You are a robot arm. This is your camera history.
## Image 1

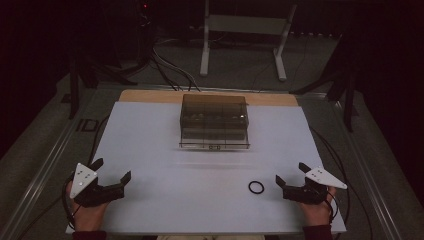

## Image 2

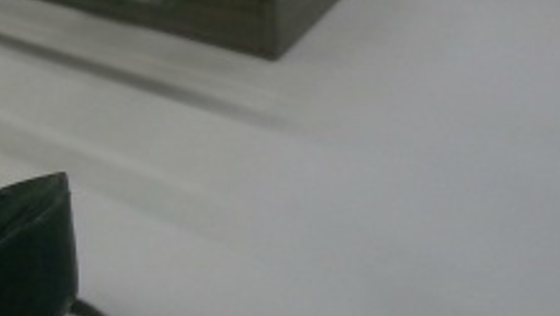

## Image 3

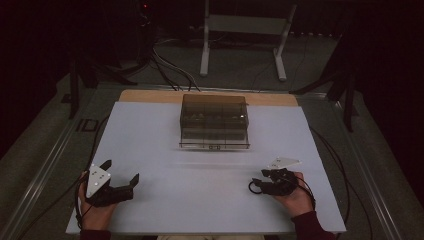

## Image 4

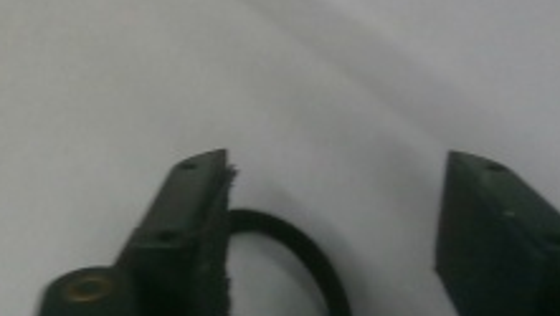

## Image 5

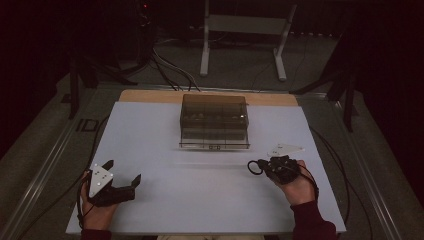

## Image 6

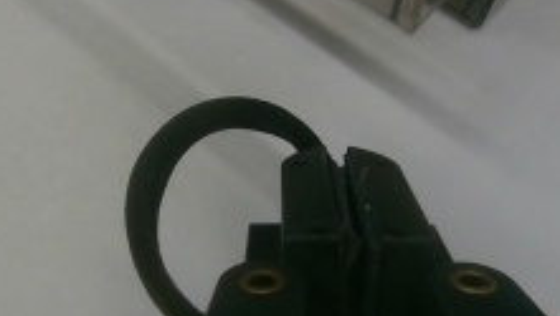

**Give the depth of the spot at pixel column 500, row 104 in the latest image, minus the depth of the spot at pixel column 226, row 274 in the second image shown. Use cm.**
3.3

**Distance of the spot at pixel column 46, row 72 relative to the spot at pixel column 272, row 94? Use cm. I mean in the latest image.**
9.3

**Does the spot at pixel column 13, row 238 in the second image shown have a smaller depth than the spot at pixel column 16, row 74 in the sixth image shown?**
yes

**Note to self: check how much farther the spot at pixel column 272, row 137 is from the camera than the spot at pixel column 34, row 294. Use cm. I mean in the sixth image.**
3.1

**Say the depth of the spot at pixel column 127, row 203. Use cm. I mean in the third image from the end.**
14.5

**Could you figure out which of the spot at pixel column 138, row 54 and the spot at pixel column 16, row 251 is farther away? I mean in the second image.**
spot at pixel column 138, row 54

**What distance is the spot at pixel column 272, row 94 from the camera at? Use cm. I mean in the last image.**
22.5

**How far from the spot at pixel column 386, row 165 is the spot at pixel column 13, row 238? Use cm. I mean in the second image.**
18.5

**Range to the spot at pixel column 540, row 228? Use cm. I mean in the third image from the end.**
7.5

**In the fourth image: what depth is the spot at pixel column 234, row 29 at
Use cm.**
16.7

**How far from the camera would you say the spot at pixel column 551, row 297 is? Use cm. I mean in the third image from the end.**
7.1

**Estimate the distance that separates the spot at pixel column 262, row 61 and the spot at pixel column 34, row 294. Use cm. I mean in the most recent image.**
12.4

